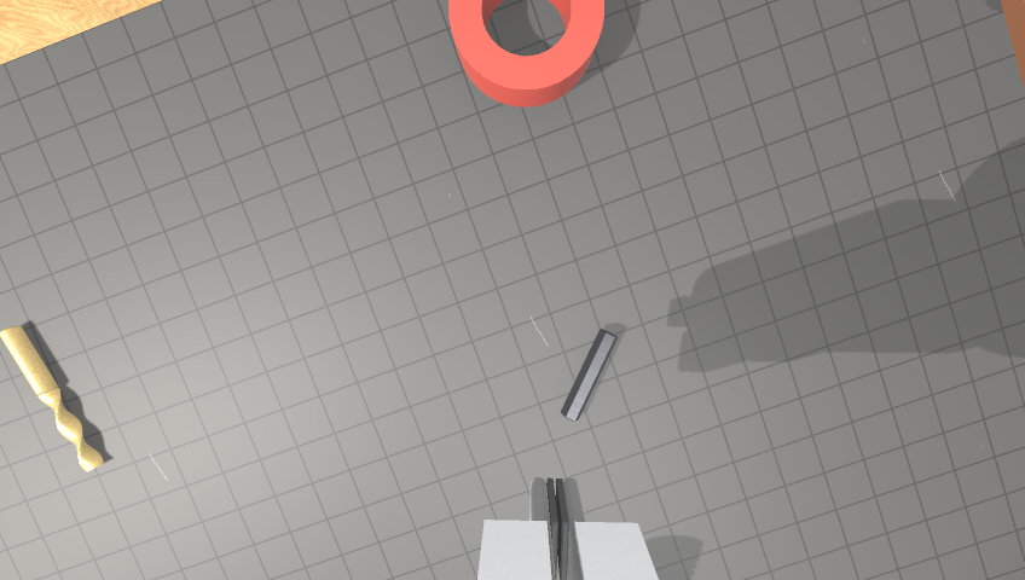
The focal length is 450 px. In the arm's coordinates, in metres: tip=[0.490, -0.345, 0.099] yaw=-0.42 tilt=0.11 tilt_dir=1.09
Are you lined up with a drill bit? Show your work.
Drill bit: pixel (48, 393)
Spot straight below the gripper: (540, 415)
Gap right in the picture ≈ -0.206 m
Gap up in the picture ≈ 0.009 m
Picture right, in the arm's axes = (cos(yaw), sin(yaw)) = (cos(-0.42), sin(-0.42)) = (0.913, -0.408)
Picture up, in the arm's axes = (-sin(yaw), cos(yaw)) = (0.408, 0.913)
Move = gap right × picture right + gap up × picture up = -0.206 × (0.913, -0.408) + 0.009 × (0.408, 0.913) = (-0.184, 0.092) m
Target = tip + move = (0.490, -0.345) + (-0.184, 0.092) = (0.306, -0.253) m
Distance to move = √((-0.184)² + 0.092²) = 0.206 m
Lined up (within 0.02 m)? 0.206 ≥ 0.02, so no
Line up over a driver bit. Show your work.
Driver bit: pixel (589, 375)
Spot straight below the gripper: (540, 415)
Gap right in the picture ≈ 0.019 m
Gap up in the picture ≈ 0.019 m
Picture right, in the arm's axes = (cos(yaw), sin(yaw)) = (cos(-0.42), sin(-0.42)) = (0.913, -0.408)
Picture up, in the arm's axes = (-sin(yaw), cos(yaw)) = (0.408, 0.913)
Move = gap right × picture right + gap up × picture up = 0.019 × (0.913, -0.408) + 0.019 × (0.408, 0.913) = (0.025, 0.010) m
Target = tip + move = (0.490, -0.345) + (0.025, 0.010) = (0.515, -0.335) m
Distance to move = √(0.025² + 0.010²) = 0.027 m
Lined up before moving (within 0.02 m)? 0.027 ≥ 0.02, so no
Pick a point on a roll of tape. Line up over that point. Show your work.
Roll of tape: pixel (526, 71)
Spot straight below the gripper: (540, 415)
Gap right in the picture ≈ -0.008 m
Gap up in the picture ≈ 0.133 m
Picture right, in the arm's axes = (cos(yaw), sin(yaw)) = (cos(-0.42), sin(-0.42)) = (0.913, -0.408)
Picture up, in the arm's axes = (-sin(yaw), cos(yaw)) = (0.408, 0.913)
Move = gap right × picture right + gap up × picture up = -0.008 × (0.913, -0.408) + 0.133 × (0.408, 0.913) = (0.047, 0.125) m
Target = tip + move = (0.490, -0.345) + (0.047, 0.125) = (0.537, -0.220) m
Distance to move = √(0.047² + 0.125²) = 0.134 m
Lined up before moving (within 0.02 m)? 0.134 ≥ 0.02, so no
